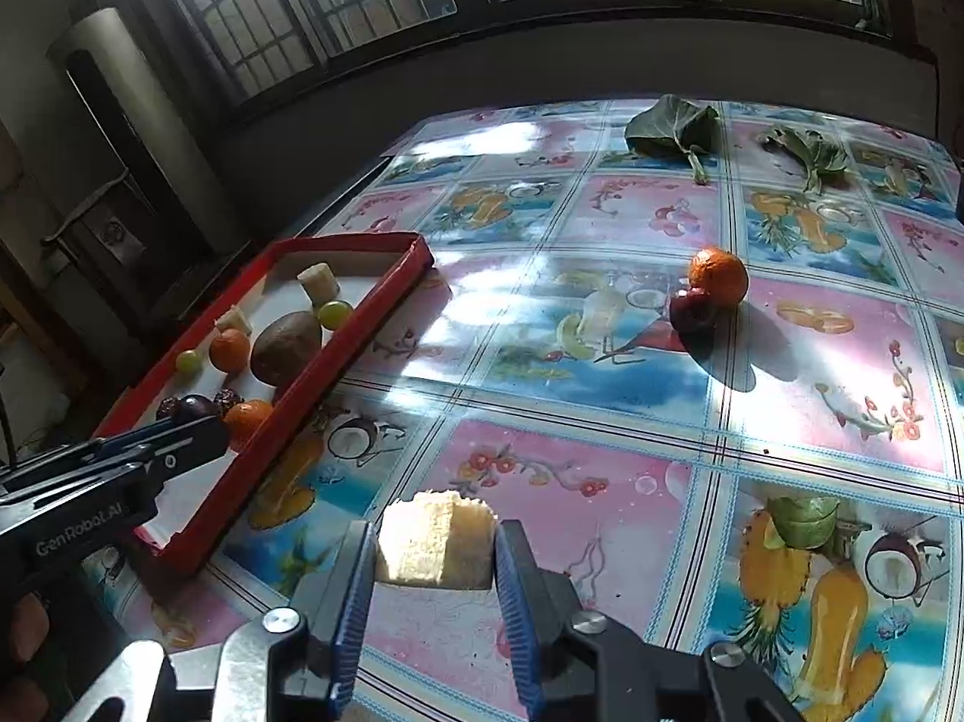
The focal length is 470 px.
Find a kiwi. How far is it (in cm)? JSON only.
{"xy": [291, 341], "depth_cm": 29.4}
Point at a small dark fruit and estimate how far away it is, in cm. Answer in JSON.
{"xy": [692, 310], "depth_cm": 21.4}
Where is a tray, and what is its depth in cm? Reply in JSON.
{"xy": [181, 539], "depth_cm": 22.5}
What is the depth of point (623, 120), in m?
0.434
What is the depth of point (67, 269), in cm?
137.7
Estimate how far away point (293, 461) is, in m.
0.275
